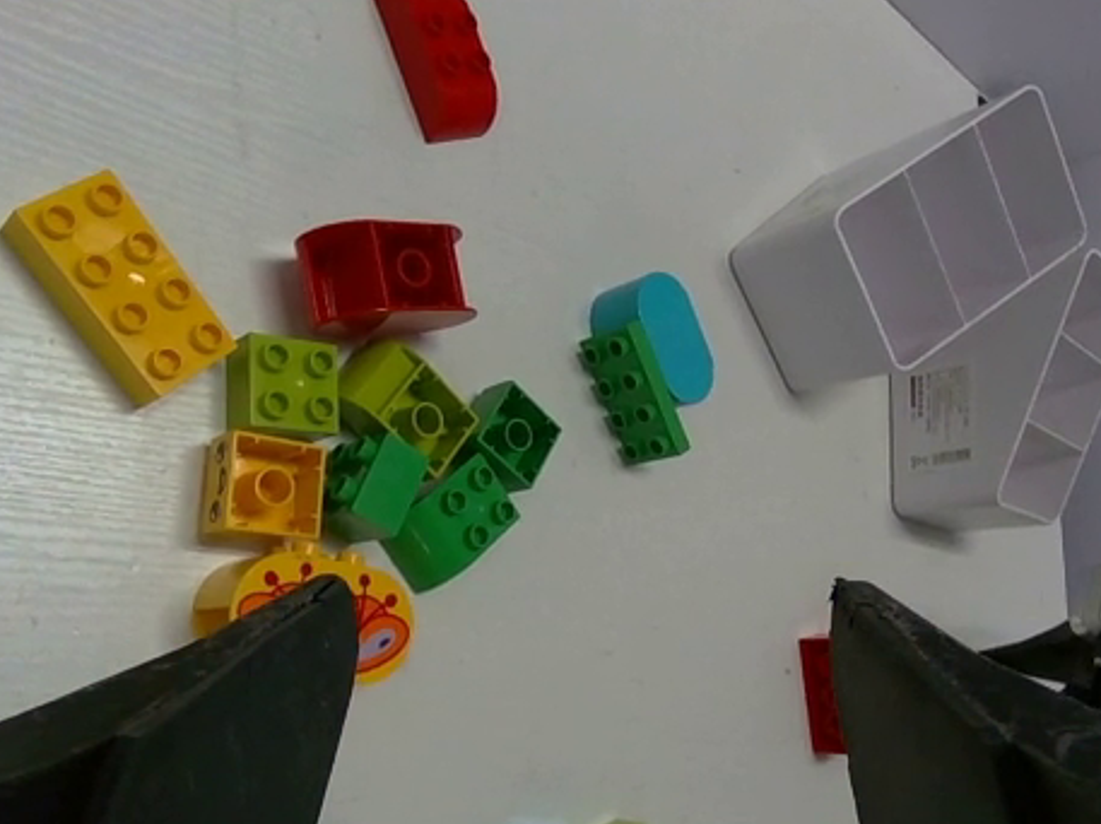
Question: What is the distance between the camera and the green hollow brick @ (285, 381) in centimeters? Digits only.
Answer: 31.4

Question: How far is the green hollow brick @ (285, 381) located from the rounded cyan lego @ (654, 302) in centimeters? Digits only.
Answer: 17.9

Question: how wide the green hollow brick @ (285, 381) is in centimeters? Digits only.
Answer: 3.5

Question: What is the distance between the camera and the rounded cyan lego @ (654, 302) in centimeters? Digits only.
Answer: 43.1

